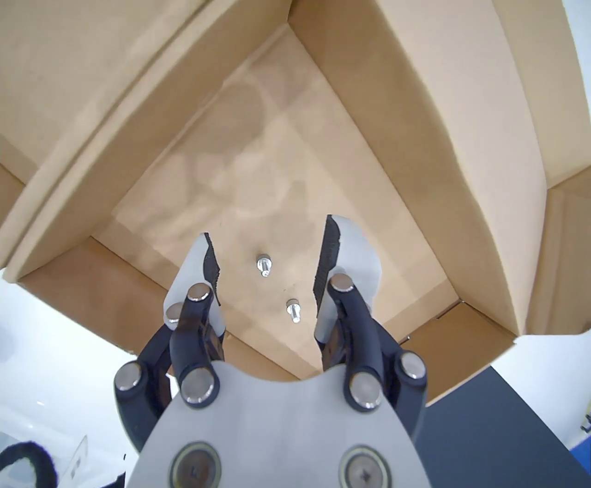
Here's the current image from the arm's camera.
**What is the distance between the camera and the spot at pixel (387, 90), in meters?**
0.111

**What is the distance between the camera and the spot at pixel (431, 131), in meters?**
0.108

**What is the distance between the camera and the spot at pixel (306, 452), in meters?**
0.046

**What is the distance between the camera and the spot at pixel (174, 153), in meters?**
0.151

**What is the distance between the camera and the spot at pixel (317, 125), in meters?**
0.157

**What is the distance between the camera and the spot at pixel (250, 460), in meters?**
0.045

